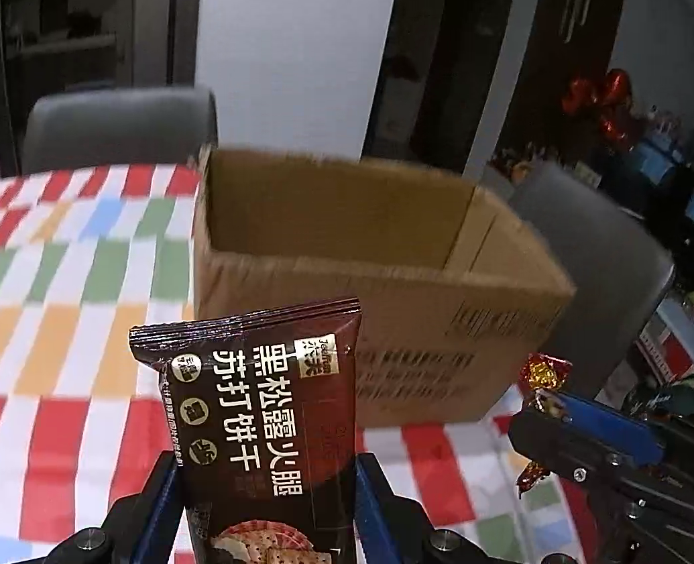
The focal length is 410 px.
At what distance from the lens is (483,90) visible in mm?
2527

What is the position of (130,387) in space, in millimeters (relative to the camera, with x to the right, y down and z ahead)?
(-162, 76, 271)

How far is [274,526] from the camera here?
10.1 centimetres

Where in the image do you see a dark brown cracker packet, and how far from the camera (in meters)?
(266, 439), 0.101 meters

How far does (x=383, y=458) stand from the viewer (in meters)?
0.279

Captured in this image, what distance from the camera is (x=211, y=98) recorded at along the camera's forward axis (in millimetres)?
681

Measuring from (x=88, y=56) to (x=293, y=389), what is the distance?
3447mm

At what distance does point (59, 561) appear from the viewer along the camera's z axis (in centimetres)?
5.1

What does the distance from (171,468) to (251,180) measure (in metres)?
0.239

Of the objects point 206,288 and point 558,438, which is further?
point 206,288

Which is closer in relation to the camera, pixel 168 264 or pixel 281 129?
pixel 168 264

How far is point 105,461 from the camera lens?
0.219 meters

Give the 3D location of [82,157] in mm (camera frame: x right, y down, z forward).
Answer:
(-453, -248, 608)

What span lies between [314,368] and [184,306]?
0.284 meters

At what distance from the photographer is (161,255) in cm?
40.7

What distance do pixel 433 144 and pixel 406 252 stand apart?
10.307ft

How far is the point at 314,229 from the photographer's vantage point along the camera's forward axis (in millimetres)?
338

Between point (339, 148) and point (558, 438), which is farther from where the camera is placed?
point (339, 148)

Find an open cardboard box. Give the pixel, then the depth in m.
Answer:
(379, 304), 0.206 m
